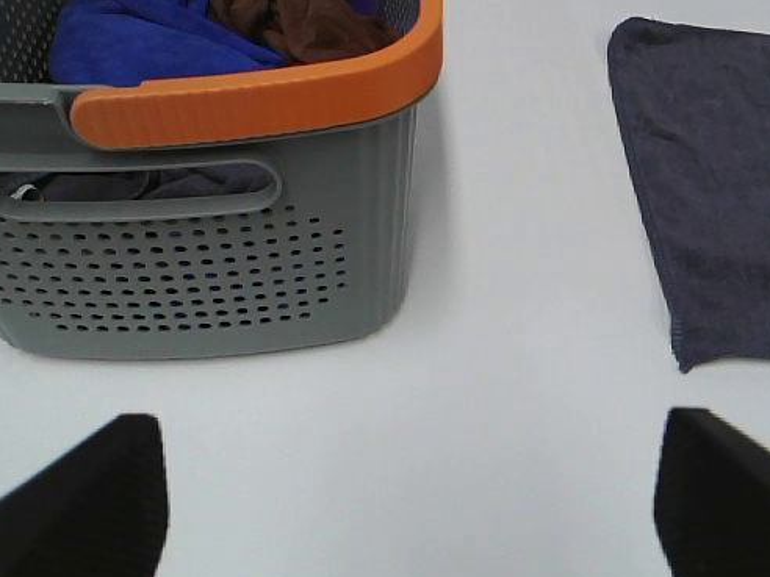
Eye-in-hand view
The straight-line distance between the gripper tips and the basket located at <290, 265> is 10.2 inches.
